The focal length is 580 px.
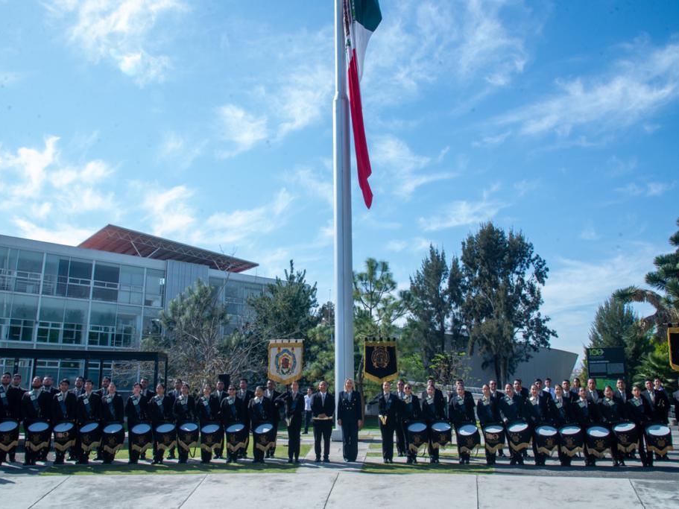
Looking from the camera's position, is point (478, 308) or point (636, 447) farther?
point (478, 308)

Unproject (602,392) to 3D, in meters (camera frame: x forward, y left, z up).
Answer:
(14.06, -6.30, -3.31)

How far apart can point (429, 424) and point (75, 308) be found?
101 feet

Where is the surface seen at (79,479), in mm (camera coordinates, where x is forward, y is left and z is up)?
(11184, 5026, -4349)

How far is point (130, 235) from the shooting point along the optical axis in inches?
1734

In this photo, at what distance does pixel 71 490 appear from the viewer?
10.5 m

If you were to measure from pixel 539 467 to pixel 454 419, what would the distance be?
6.89 ft

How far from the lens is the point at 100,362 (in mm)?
19756

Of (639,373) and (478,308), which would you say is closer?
(639,373)

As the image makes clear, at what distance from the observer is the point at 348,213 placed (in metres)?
17.8

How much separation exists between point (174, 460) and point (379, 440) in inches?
297

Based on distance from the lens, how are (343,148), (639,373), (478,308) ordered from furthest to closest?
(478,308) → (639,373) → (343,148)

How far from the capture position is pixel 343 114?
18.4 m

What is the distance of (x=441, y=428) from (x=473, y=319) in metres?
46.9

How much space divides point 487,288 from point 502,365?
25.4 feet

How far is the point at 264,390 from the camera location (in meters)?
15.1

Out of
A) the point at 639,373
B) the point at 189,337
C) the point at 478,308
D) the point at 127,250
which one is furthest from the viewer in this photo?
the point at 478,308

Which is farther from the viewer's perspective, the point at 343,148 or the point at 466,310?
the point at 466,310

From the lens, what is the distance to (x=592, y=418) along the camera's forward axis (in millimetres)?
13038

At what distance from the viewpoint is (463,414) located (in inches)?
536

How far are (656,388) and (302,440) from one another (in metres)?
10.3

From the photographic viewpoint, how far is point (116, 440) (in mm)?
13161

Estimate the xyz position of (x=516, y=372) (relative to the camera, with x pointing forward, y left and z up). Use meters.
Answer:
(58.74, -17.71, -11.82)
